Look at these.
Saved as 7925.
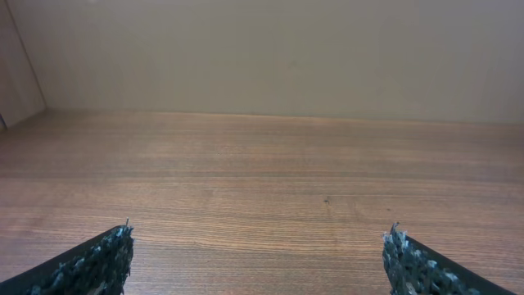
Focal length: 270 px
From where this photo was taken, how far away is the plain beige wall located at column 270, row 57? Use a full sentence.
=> Measured from the camera, the plain beige wall located at column 270, row 57 is 566 millimetres away.
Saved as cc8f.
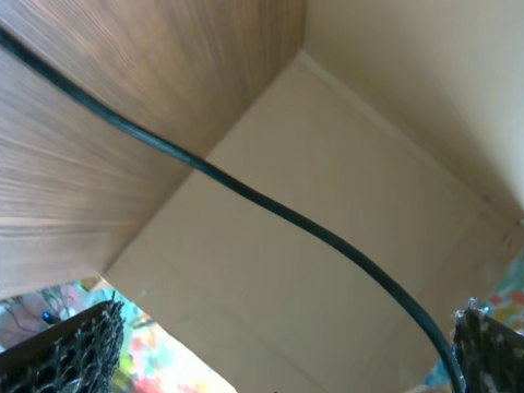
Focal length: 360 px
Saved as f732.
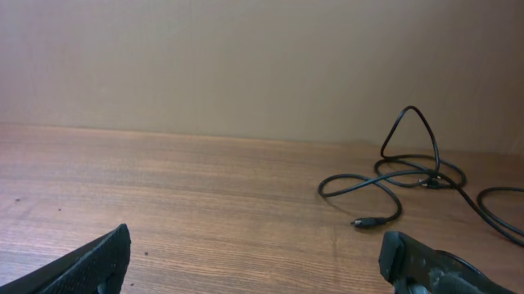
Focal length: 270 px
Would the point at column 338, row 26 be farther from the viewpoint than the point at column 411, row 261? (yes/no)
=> yes
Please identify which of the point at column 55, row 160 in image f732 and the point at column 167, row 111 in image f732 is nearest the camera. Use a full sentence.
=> In the comparison between the point at column 55, row 160 in image f732 and the point at column 167, row 111 in image f732, the closer to the camera is the point at column 55, row 160 in image f732.
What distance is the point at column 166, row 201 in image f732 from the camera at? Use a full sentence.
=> The z-distance from the camera to the point at column 166, row 201 in image f732 is 418 millimetres.
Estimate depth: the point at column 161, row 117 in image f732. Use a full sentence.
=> Seen from the camera, the point at column 161, row 117 in image f732 lies at a depth of 653 millimetres.
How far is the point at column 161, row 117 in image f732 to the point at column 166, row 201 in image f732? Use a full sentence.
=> The direct distance between the point at column 161, row 117 in image f732 and the point at column 166, row 201 in image f732 works out to 298 millimetres.
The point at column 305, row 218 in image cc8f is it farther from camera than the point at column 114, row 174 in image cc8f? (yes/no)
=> yes
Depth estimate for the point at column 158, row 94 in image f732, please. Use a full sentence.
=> The camera depth at the point at column 158, row 94 in image f732 is 628 millimetres.
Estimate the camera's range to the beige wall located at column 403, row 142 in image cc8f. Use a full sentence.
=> Seen from the camera, the beige wall located at column 403, row 142 in image cc8f lies at a depth of 885 millimetres.
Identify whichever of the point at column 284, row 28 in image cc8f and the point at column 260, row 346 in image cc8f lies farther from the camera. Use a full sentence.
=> Of the point at column 284, row 28 in image cc8f and the point at column 260, row 346 in image cc8f, the more remote from the camera is the point at column 260, row 346 in image cc8f.
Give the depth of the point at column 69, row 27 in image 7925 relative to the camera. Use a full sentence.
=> The camera is separated from the point at column 69, row 27 in image 7925 by 556 millimetres.
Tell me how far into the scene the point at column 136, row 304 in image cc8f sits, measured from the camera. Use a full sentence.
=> Along the camera's viewing axis, the point at column 136, row 304 in image cc8f is 934 millimetres out.
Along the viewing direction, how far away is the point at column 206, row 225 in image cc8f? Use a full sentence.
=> The camera depth at the point at column 206, row 225 in image cc8f is 922 millimetres.
